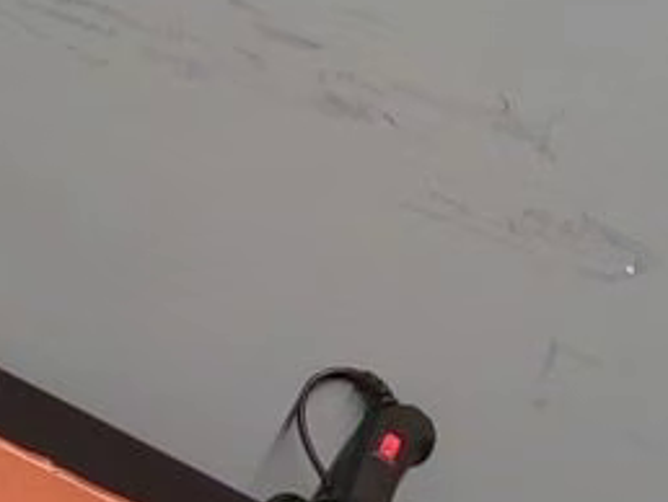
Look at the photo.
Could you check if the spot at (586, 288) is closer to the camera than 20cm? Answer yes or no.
No.
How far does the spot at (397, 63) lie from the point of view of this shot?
About 39.5cm.
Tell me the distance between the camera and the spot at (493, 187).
About 40.0cm.
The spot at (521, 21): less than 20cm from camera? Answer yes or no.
No.
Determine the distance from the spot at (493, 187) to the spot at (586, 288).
About 5.4cm.
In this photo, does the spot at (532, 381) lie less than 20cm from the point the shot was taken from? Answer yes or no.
No.
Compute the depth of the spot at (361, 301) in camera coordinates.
About 41.8cm.
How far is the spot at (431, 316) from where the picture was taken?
About 41.5cm.
